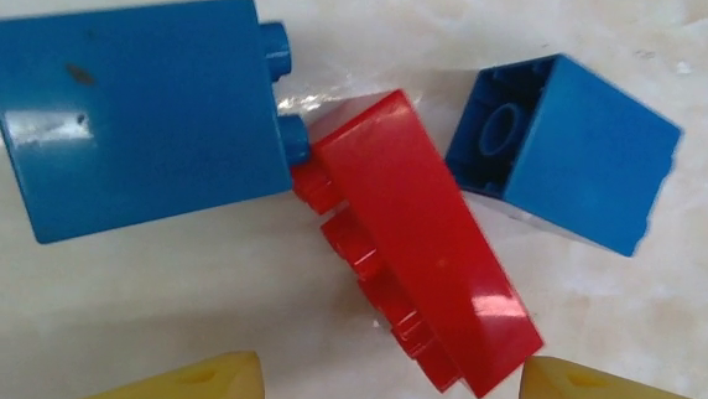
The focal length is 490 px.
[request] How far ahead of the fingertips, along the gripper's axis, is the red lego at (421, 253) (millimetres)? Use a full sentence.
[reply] To be level with the red lego at (421, 253), the gripper must still advance 9 millimetres.
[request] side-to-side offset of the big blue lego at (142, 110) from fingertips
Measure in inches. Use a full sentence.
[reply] The TCP must translate sideways to align with the big blue lego at (142, 110), by 1.5 inches to the left.
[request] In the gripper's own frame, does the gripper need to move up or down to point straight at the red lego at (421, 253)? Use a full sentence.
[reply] In the gripper's frame, the vertical direction toward the red lego at (421, 253) is up.
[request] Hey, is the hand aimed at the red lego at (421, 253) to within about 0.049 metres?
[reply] yes
